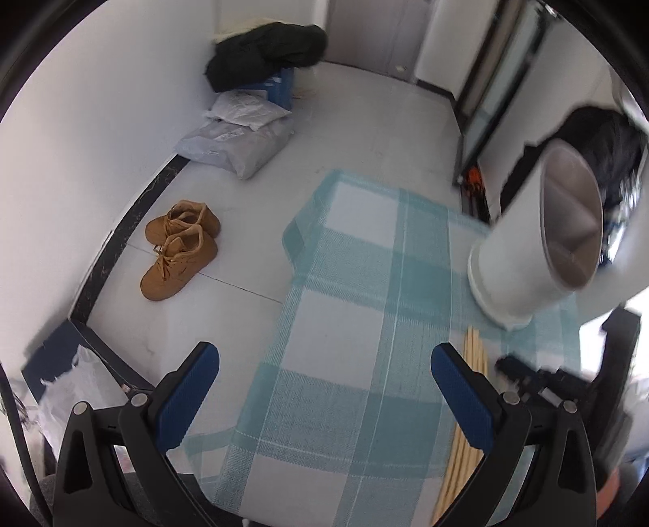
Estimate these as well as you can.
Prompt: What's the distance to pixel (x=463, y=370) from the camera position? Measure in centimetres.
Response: 8.1 cm

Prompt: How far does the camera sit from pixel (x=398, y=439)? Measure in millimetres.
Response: 169 mm

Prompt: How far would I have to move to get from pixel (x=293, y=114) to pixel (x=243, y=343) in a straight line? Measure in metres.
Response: 1.127 m

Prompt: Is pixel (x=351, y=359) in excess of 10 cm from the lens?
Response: Yes

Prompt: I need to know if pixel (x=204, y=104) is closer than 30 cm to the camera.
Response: No

